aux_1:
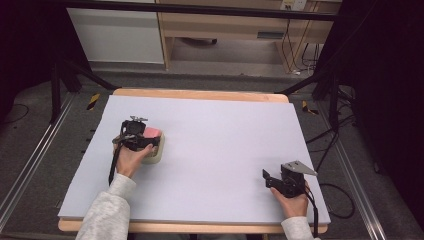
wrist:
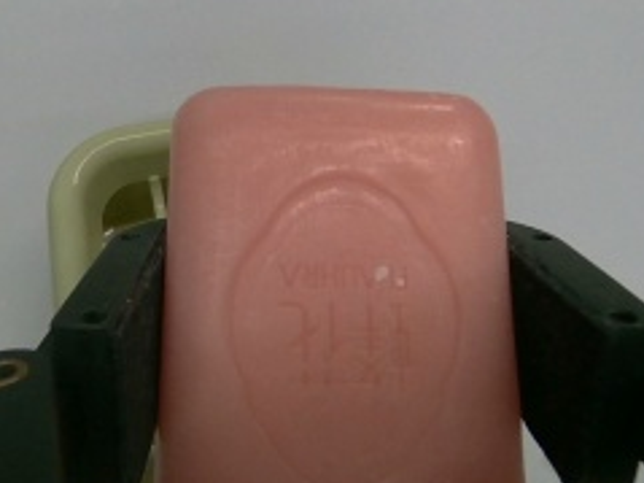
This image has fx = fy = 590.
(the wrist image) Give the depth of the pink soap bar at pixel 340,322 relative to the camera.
7.3 cm.
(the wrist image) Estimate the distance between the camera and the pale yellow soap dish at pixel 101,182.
13.7 cm.
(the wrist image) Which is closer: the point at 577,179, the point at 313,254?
The point at 313,254.
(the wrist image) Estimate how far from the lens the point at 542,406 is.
8.0 cm.
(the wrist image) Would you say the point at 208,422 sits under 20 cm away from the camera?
Yes.
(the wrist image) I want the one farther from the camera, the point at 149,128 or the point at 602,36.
The point at 602,36.
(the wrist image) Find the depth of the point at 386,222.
7.6 cm.
